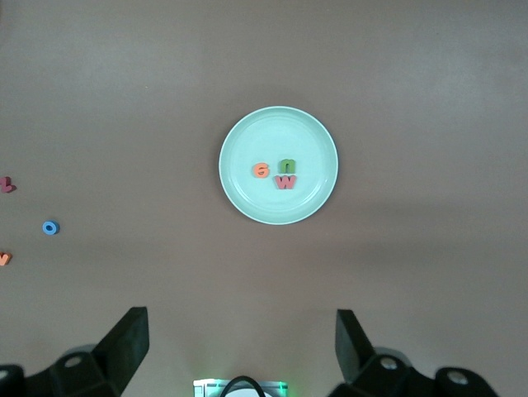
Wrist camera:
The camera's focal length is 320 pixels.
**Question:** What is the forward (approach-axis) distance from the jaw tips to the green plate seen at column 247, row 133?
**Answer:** 39 centimeters.

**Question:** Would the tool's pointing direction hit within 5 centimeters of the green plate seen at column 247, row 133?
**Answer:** No.

